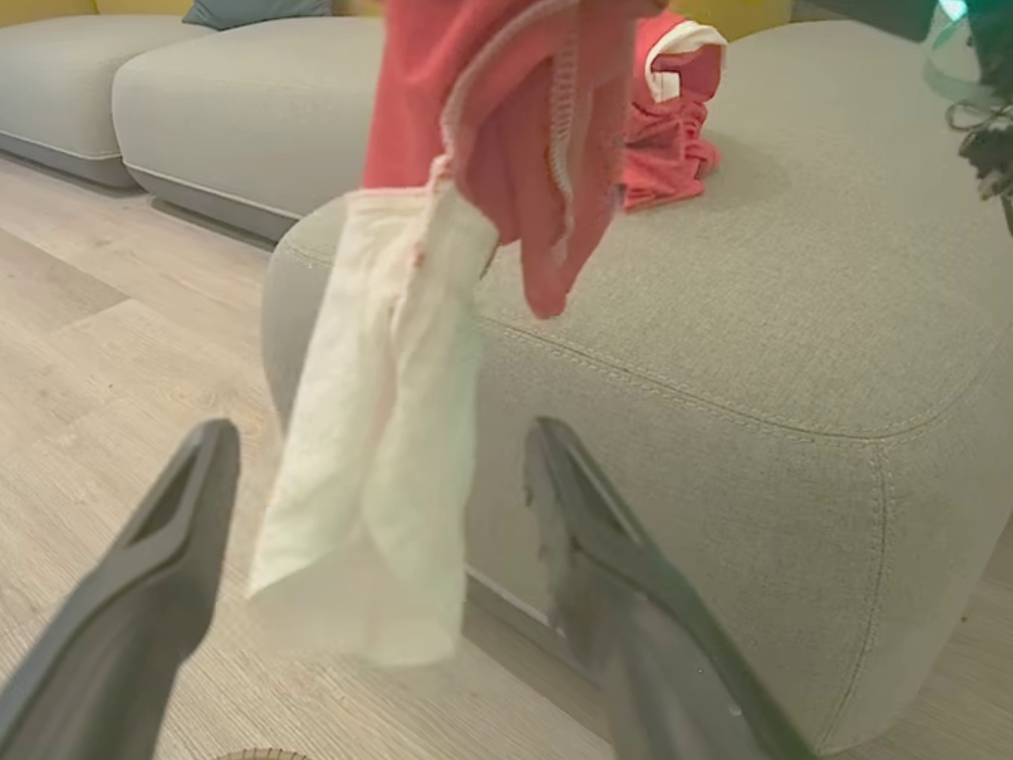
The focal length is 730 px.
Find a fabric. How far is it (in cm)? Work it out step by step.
Location: (681, 45)
Opposite edges: (667, 203), (680, 17)
Apparent size = sqrt((680 - 667)^2 + (203 - 17)^2) = 186 px
Actual size: about 12.1 cm
Depth = focal length * actual size / apparent size = 730 * 12.1 / 186 = 47.5 cm
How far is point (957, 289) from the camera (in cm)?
42.5
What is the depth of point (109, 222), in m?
1.700
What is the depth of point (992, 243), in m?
0.464
